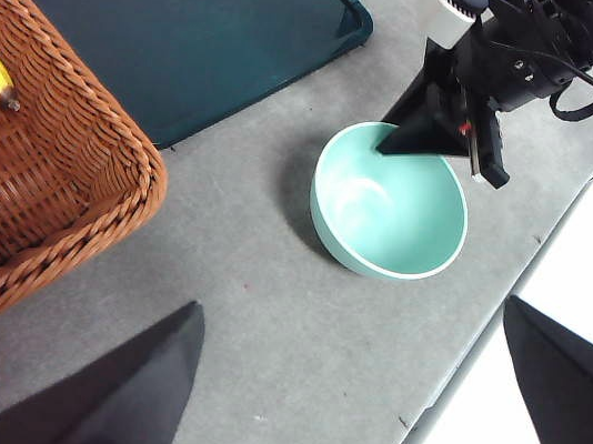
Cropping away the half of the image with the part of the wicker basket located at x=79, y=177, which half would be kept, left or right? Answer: right
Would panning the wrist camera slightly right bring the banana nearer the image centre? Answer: no
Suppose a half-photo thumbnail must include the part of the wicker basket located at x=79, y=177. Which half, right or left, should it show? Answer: left
